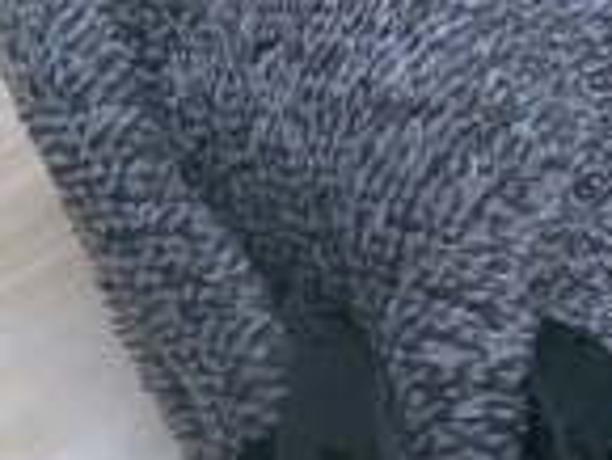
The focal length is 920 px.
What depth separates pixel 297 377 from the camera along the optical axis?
8.3 cm

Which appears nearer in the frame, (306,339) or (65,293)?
(306,339)

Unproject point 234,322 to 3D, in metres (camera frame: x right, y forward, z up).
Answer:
(-0.007, 0.095, -0.010)

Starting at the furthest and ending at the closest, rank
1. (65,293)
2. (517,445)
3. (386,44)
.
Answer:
(65,293)
(386,44)
(517,445)

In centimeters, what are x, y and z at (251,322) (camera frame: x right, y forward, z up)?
(-0.6, 9.5, -1.0)

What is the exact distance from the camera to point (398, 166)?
0.10 m

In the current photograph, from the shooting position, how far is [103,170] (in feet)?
0.33

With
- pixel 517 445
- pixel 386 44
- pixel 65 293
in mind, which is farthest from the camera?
pixel 65 293

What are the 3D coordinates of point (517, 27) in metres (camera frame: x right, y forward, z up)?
(0.024, 0.104, 0.022)

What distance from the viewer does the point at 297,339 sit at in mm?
92

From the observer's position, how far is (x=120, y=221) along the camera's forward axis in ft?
0.33

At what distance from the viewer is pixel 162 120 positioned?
104 mm

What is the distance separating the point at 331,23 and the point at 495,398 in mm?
46

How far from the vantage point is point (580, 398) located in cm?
7.5

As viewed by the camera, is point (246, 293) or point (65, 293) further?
point (65, 293)

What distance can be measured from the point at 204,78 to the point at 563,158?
40mm

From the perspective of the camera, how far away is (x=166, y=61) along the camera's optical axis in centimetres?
10.7

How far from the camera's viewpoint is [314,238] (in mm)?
97

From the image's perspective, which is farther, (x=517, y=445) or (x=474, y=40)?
(x=474, y=40)

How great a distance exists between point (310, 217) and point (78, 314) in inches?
3.10
